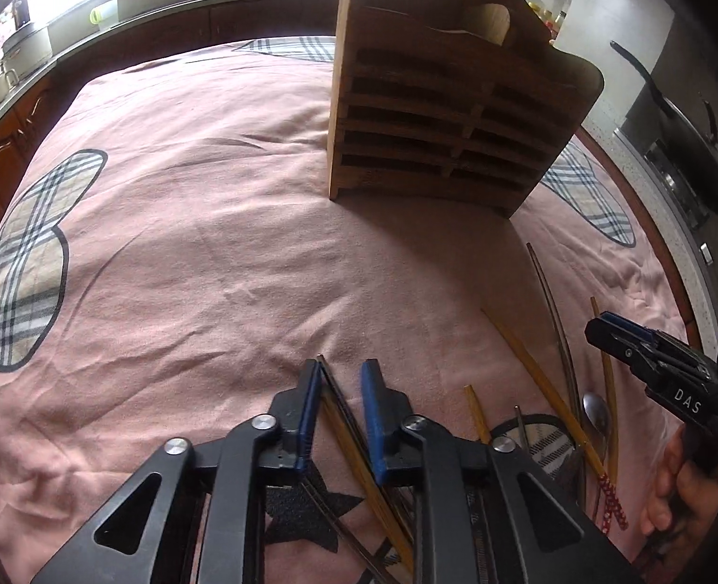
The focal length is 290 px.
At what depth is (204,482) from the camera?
0.062 metres

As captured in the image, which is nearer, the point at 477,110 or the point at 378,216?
the point at 477,110

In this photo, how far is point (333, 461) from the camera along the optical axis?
0.106 m

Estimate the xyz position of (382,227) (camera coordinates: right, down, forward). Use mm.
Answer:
(14, -37, 167)

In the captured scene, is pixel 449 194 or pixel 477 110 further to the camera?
pixel 449 194

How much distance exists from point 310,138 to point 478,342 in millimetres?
181

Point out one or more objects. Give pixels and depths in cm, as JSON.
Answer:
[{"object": "cloth", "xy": [210, 249], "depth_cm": 13.8}]

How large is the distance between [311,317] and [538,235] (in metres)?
0.185

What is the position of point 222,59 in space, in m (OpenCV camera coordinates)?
(-0.176, -0.314, 0.266)

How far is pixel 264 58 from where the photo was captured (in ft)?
0.894

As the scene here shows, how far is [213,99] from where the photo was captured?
0.690ft

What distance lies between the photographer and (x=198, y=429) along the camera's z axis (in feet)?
0.322

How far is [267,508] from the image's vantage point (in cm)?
9.0

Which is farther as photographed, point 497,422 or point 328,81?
point 328,81

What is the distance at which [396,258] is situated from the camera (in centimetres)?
15.8

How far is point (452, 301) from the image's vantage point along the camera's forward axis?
0.152 metres

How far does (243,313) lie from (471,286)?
12.2 cm

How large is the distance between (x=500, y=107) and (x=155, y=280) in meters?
0.201
